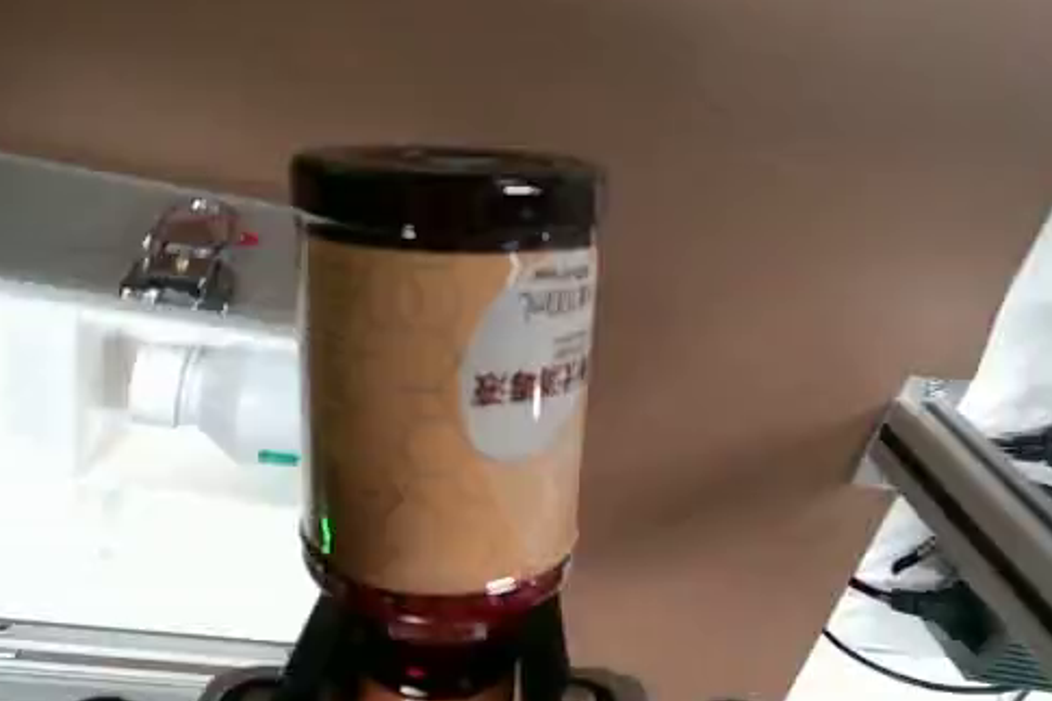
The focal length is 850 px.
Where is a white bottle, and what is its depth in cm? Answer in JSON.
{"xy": [239, 389], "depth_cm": 27.3}
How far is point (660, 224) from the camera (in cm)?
39.0
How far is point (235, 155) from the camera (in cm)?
35.2
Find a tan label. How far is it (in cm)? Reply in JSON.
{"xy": [447, 361], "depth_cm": 10.9}
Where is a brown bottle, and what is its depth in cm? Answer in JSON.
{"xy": [447, 259], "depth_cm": 10.5}
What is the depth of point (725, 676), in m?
0.550
